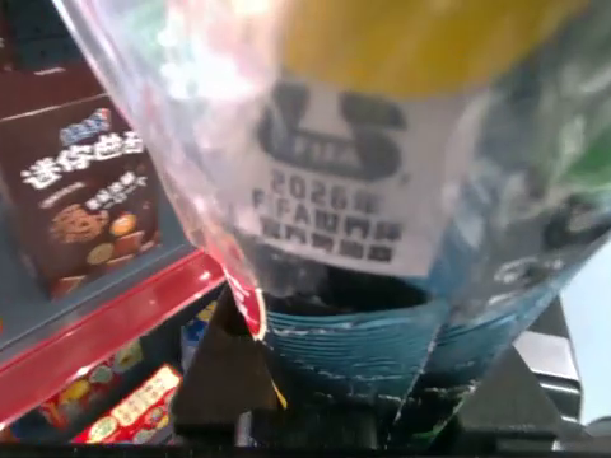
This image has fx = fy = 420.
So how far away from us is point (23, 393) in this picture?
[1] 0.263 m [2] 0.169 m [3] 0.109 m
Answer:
1
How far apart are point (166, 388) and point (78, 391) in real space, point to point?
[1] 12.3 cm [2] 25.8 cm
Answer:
1
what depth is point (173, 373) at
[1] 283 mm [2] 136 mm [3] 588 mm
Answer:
3
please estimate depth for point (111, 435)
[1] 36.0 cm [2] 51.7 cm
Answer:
2
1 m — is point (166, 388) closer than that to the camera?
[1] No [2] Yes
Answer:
2
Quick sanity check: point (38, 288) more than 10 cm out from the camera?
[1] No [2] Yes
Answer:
2
